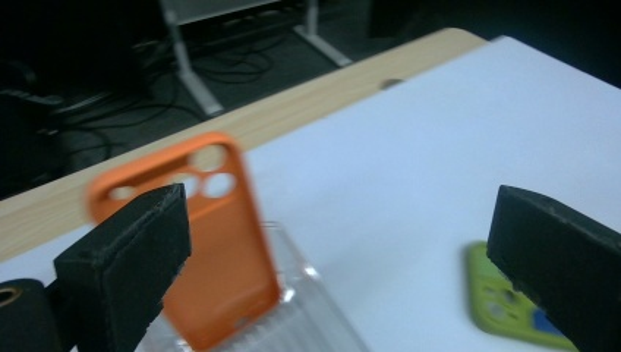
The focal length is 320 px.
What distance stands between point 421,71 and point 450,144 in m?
0.19

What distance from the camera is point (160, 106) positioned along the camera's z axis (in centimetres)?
142.7

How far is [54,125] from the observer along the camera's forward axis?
128.2cm

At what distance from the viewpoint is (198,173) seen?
0.17m

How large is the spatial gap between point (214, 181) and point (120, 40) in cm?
107.6

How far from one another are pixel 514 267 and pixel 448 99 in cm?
39.3

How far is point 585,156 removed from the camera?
369mm

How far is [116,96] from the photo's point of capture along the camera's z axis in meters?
1.46

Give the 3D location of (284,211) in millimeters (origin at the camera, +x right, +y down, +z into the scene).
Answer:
(-25, 35, 311)

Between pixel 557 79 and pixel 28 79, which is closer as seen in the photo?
pixel 557 79

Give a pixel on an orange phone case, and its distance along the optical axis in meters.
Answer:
(220,248), 0.203 meters

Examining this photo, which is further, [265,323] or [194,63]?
[194,63]

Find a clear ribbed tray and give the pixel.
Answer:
(315,323)

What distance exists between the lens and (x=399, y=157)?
1.183 ft

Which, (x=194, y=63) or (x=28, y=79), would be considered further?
(x=194, y=63)

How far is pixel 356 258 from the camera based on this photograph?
28.2 centimetres

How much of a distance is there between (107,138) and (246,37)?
0.96 metres

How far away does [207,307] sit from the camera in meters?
0.22

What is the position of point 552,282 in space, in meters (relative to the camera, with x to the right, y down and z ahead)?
(0.056, 0.024, 0.073)
